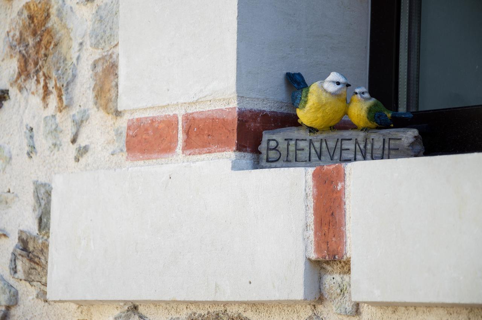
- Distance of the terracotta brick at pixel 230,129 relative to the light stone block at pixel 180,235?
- Around 0.21 m.
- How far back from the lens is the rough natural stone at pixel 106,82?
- It's roughly 1.96 m from the lens.
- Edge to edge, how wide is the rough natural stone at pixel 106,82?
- Maybe 0.05 m.
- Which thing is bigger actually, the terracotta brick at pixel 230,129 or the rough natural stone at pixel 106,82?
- the terracotta brick
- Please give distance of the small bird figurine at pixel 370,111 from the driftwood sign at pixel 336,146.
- Looks like 0.09 m.
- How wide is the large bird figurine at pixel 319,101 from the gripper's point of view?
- Looks like 0.13 m.
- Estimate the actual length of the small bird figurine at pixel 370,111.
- It measures roughly 0.12 m.
